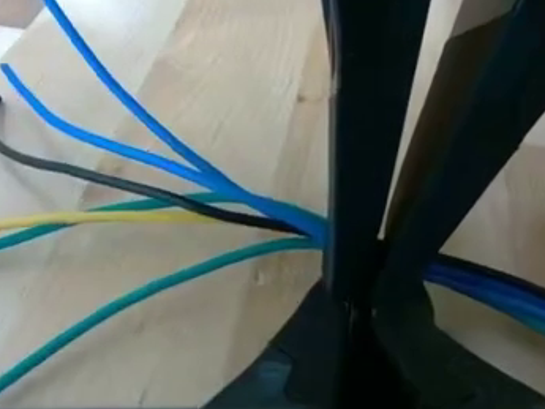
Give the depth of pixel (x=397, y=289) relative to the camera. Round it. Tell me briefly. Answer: I'd say 9 centimeters.
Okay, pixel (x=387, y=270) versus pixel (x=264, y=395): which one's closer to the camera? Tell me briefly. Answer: Should be pixel (x=264, y=395).
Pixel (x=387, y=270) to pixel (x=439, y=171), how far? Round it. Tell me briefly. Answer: They're about 2 centimeters apart.
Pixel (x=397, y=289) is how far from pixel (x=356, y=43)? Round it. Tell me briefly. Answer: Looks like 4 centimeters.
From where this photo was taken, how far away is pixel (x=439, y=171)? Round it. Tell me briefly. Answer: The camera is 8 centimeters from pixel (x=439, y=171).
